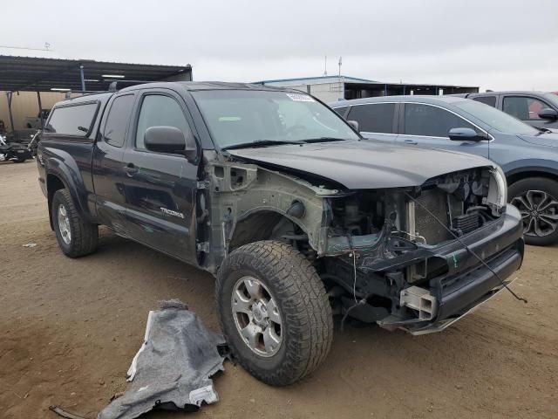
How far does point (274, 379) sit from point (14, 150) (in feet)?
66.8

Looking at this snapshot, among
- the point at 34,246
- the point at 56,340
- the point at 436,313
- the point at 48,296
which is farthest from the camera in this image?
the point at 34,246

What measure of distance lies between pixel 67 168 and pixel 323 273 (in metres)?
3.51

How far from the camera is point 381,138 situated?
6805 millimetres

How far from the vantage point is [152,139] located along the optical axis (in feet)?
11.0

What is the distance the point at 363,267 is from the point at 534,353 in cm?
162

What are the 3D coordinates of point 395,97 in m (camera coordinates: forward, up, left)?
(6.84, 1.65, -1.71)

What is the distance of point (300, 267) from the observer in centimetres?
279

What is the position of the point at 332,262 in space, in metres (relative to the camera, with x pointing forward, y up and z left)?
(2.96, -0.34, -0.34)

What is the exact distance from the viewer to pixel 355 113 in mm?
7184

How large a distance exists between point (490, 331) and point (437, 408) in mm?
1141

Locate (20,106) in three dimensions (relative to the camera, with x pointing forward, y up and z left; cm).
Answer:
(3108, 683, 1724)

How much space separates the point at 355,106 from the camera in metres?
7.24

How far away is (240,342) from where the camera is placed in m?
3.10

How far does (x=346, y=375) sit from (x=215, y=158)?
174 centimetres

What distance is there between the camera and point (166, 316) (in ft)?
11.2

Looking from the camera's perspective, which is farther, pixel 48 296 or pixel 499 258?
pixel 48 296

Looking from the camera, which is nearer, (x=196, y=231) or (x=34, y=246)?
(x=196, y=231)

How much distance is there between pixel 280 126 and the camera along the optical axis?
4.02 meters

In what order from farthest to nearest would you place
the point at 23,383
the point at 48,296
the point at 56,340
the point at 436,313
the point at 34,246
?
1. the point at 34,246
2. the point at 48,296
3. the point at 56,340
4. the point at 23,383
5. the point at 436,313

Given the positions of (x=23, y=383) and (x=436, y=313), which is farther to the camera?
(x=23, y=383)

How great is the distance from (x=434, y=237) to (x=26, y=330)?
3.25 meters

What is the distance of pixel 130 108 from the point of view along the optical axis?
437cm
